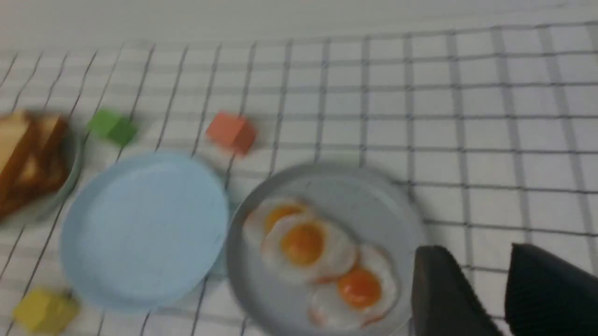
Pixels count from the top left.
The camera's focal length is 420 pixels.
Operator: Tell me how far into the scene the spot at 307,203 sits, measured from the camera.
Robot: 42.1 cm.
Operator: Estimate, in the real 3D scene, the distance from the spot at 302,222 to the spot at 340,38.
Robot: 24.6 cm.
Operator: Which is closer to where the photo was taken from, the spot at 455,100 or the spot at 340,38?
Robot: The spot at 455,100.
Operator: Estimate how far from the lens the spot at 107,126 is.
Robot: 48.6 cm.
